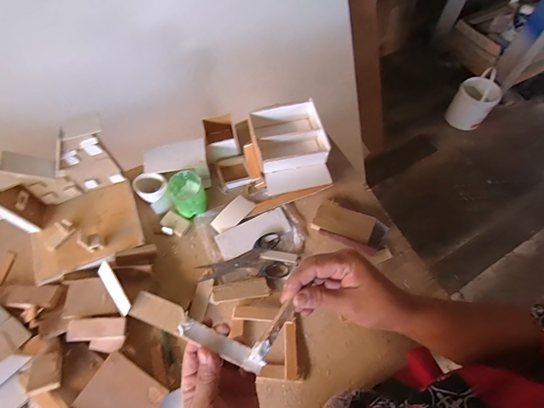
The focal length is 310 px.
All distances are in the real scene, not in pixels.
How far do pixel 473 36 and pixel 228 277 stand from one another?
2.453 m

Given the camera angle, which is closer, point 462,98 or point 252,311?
point 252,311

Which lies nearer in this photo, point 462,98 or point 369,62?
point 369,62

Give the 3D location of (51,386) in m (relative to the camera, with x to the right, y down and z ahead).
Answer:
(-0.299, 0.248, 0.422)

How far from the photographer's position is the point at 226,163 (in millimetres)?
630

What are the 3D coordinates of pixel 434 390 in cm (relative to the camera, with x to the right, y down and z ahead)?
(14.4, 16.5, 27.5)

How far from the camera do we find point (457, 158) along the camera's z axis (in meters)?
1.698

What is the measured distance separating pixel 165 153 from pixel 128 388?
380mm

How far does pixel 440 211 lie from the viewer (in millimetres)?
1751

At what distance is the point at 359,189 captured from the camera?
613 mm

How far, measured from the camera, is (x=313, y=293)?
30.8cm

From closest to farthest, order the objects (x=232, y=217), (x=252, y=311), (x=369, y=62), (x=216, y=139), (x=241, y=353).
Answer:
(x=241, y=353), (x=252, y=311), (x=232, y=217), (x=216, y=139), (x=369, y=62)

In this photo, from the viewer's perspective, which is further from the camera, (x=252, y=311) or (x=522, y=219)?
(x=522, y=219)

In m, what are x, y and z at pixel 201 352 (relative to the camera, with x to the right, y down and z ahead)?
(-0.067, 0.142, 0.297)

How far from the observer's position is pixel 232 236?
553mm

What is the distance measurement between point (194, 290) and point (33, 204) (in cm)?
32.3

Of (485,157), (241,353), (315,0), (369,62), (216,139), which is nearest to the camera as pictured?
(241,353)

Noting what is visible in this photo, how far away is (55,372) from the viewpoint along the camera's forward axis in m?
0.429

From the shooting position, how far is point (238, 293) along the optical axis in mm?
500

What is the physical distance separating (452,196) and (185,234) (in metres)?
1.671

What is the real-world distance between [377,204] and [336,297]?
13.13 inches

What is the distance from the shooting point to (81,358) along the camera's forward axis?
1.498 ft

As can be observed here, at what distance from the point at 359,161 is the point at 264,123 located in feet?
3.057
